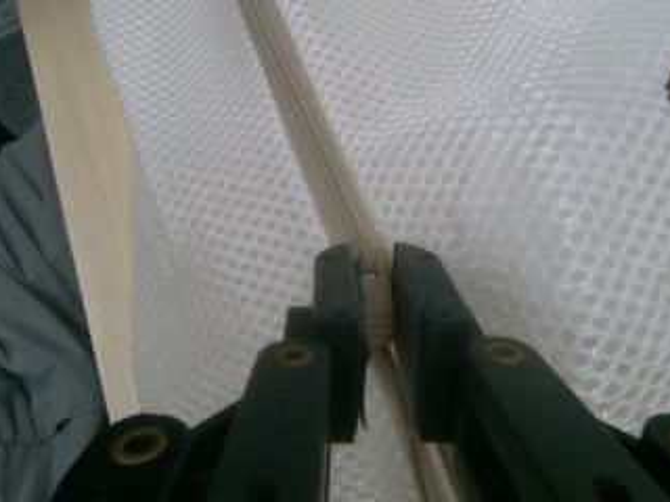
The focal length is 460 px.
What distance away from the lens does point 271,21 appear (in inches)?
6.09

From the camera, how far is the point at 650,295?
119 mm

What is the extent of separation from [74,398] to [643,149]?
241mm

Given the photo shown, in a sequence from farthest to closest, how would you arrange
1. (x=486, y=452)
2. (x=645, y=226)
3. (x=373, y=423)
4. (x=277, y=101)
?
(x=277, y=101), (x=645, y=226), (x=373, y=423), (x=486, y=452)

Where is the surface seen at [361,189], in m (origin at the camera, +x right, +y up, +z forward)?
(0.007, 0.017, 0.122)

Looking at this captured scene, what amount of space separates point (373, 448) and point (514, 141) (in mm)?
91

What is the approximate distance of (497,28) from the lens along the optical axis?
0.475 ft

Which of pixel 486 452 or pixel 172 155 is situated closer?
pixel 486 452

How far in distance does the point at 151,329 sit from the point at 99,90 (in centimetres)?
11.2

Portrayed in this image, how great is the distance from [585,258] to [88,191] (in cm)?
17.2

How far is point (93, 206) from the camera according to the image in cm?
17.2

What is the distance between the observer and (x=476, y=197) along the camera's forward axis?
11.6cm

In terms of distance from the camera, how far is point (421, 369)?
0.076 metres

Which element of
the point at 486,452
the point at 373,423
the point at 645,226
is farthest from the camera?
the point at 645,226

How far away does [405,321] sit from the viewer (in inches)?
3.39

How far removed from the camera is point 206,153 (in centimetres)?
13.8

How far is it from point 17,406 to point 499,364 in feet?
0.806

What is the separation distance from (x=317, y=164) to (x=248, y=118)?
32 mm

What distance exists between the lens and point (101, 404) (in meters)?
0.206

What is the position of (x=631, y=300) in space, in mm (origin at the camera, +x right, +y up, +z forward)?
(78, -13, 119)

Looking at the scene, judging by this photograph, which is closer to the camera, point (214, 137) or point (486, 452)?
point (486, 452)

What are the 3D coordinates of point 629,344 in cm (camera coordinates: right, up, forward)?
(7.1, -2.2, 10.9)

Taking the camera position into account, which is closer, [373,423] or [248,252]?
[373,423]
